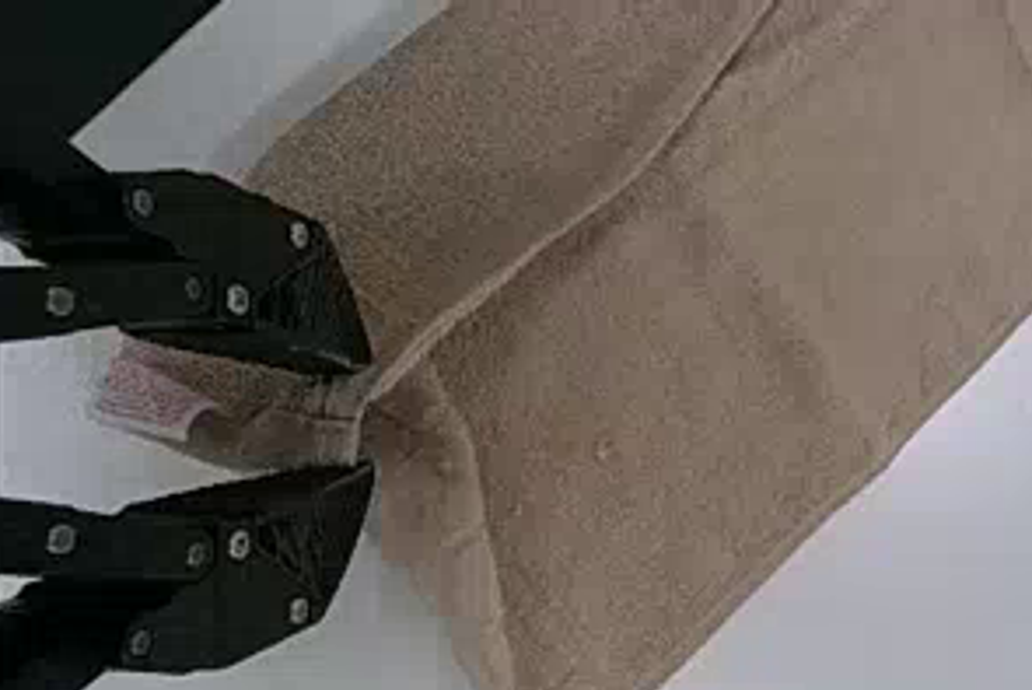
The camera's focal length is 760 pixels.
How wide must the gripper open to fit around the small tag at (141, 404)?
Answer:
Roughly 1.7 centimetres
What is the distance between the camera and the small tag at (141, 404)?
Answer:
Roughly 21.4 centimetres
